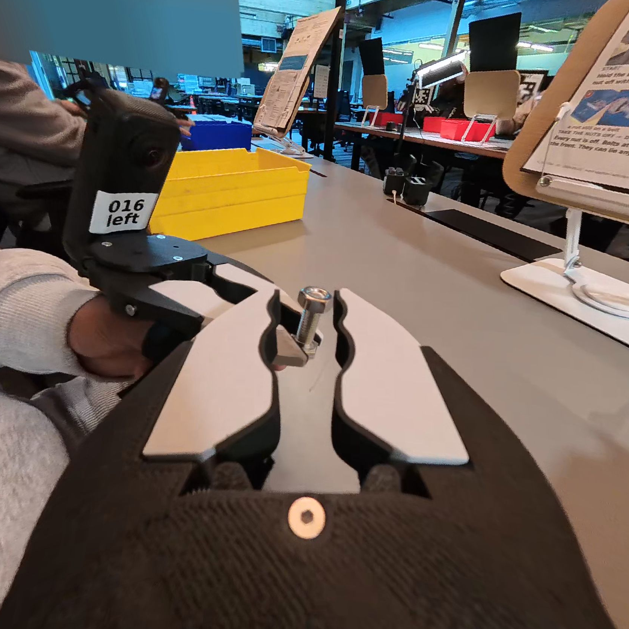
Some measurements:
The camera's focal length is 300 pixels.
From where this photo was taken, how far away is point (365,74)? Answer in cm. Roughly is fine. 247 centimeters
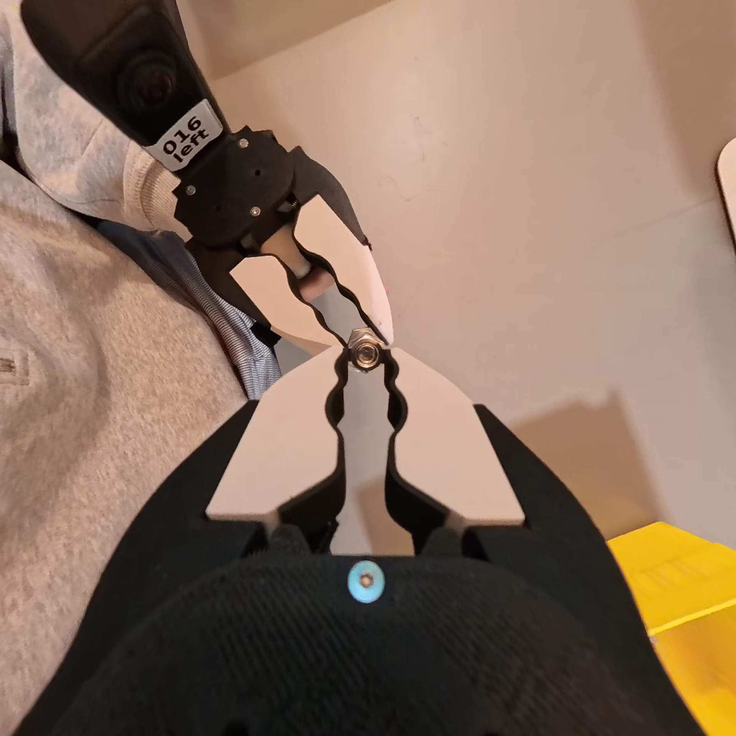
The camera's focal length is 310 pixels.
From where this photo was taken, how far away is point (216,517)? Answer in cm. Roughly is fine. 6 centimeters
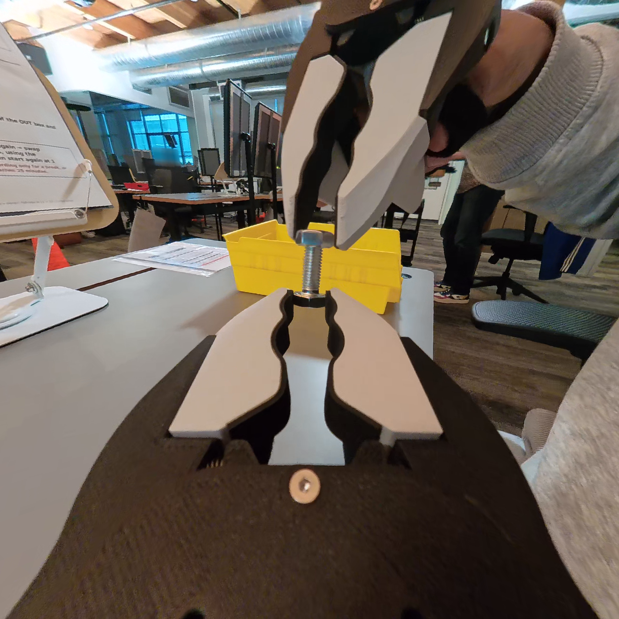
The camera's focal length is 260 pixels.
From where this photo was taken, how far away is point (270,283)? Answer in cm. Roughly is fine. 45 centimeters
